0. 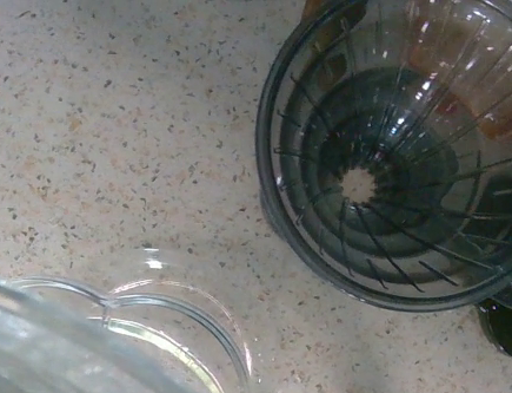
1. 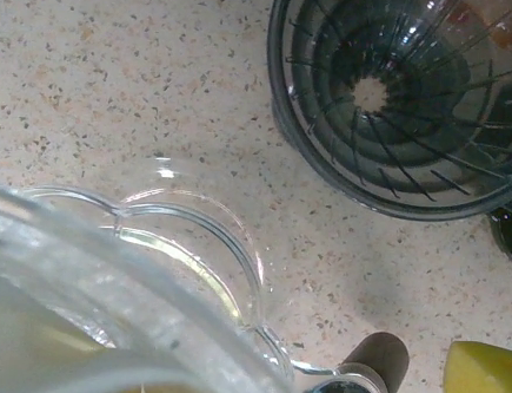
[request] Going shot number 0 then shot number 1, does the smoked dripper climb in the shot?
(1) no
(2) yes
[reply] 2
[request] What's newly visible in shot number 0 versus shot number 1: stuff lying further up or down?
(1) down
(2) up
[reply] 2
